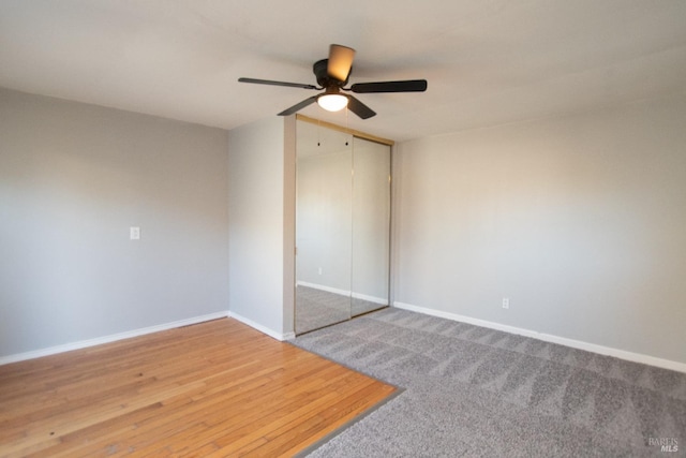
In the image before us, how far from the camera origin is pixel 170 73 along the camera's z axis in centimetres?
248

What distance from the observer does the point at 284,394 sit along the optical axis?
2469 millimetres

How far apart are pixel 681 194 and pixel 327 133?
3350mm

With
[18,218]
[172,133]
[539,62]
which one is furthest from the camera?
[172,133]

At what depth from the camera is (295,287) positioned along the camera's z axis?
359cm

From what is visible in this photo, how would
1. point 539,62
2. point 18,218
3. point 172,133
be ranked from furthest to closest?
1. point 172,133
2. point 18,218
3. point 539,62

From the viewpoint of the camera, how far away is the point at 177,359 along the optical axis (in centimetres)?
303

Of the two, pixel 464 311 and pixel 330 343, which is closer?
pixel 330 343

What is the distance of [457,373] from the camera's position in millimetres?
2779

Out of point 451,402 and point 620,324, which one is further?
point 620,324

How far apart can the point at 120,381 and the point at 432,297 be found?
3490 millimetres

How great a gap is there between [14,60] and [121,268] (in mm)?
1962

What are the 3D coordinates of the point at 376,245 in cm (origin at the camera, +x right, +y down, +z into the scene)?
(49, 23, 478)

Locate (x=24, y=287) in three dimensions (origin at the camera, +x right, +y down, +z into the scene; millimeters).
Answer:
(-2829, 523, 2947)

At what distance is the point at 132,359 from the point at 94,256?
110 cm

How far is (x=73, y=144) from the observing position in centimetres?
316

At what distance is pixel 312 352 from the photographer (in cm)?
321

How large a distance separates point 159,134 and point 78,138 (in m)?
0.71

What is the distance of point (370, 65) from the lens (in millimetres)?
2291

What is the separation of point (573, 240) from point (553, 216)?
1.01 ft

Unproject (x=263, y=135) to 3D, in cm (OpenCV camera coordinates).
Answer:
(-88, -103, 366)

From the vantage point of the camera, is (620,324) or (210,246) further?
(210,246)

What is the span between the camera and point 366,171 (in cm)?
455
